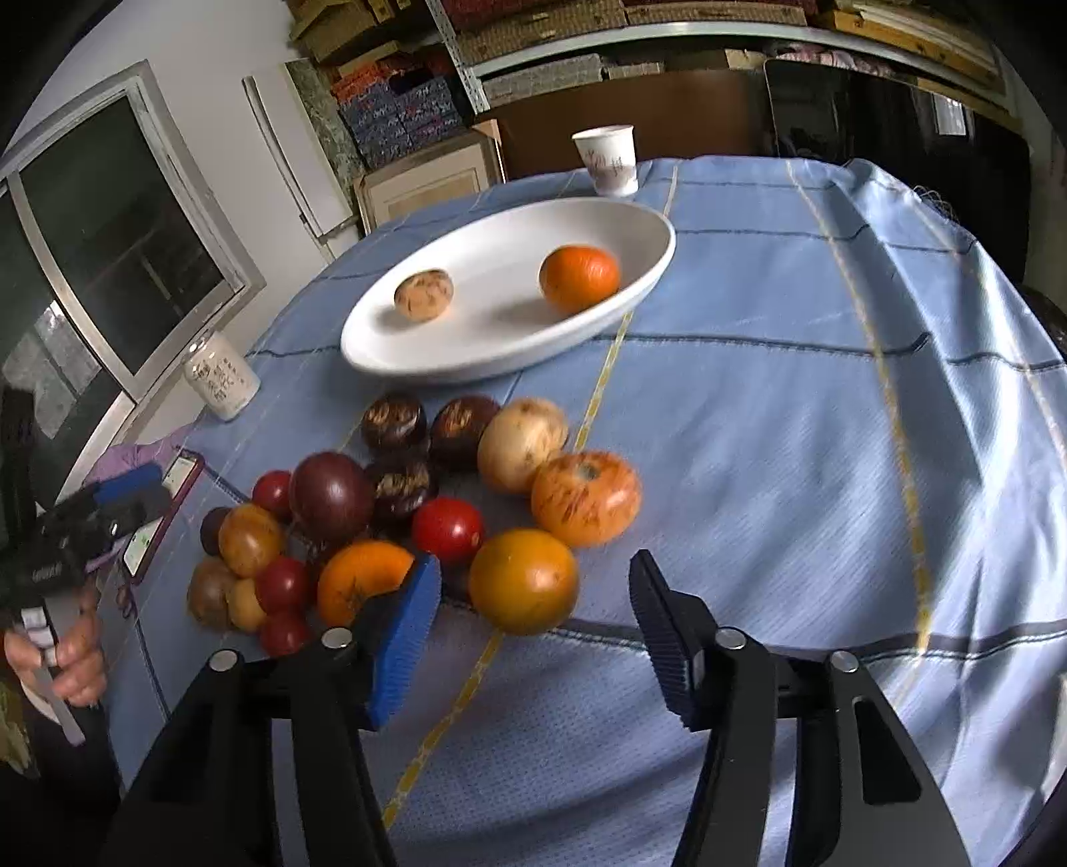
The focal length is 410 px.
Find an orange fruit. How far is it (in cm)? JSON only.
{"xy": [524, 581], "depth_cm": 12.6}
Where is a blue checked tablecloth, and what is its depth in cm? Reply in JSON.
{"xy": [801, 434], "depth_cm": 15.7}
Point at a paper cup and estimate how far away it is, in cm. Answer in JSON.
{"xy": [605, 161], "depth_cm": 37.6}
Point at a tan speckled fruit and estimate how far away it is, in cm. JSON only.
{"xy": [424, 295], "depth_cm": 28.0}
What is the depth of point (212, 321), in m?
1.026
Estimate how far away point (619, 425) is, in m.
0.193
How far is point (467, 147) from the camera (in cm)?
107.2
